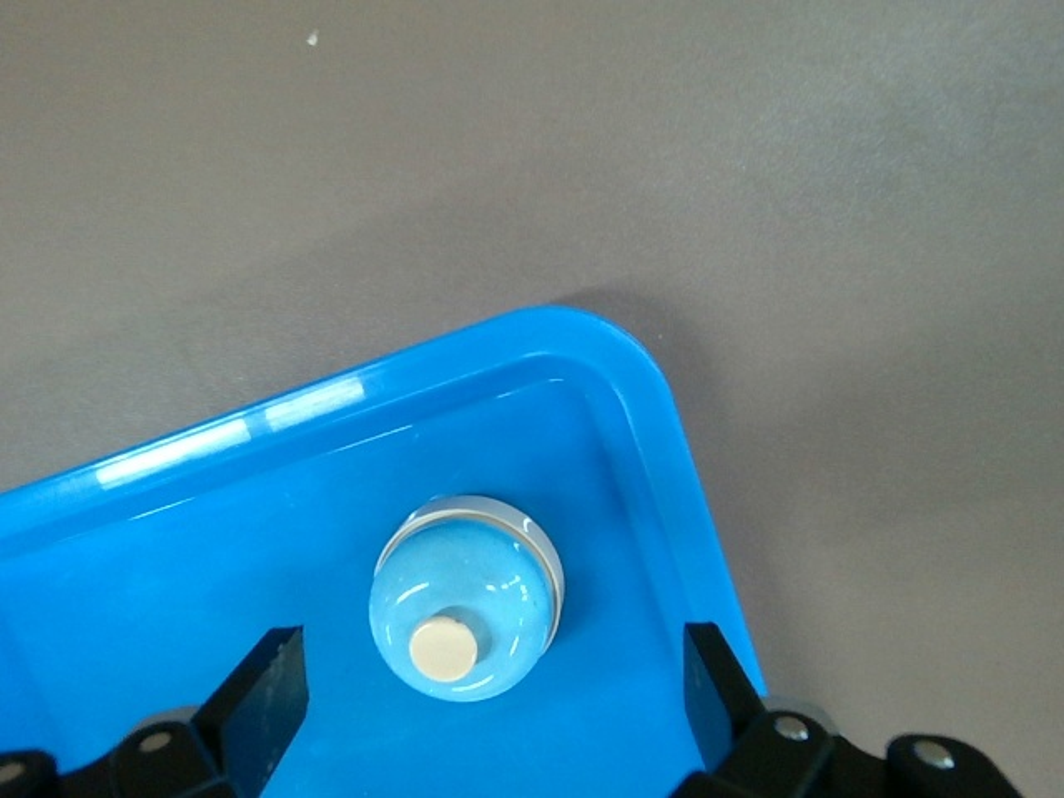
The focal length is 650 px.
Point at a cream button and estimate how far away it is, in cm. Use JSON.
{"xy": [441, 644], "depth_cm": 18.5}
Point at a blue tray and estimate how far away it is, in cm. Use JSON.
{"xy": [153, 557], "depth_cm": 23.9}
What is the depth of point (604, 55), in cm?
19.4
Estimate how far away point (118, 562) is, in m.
0.241
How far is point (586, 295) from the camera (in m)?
0.208
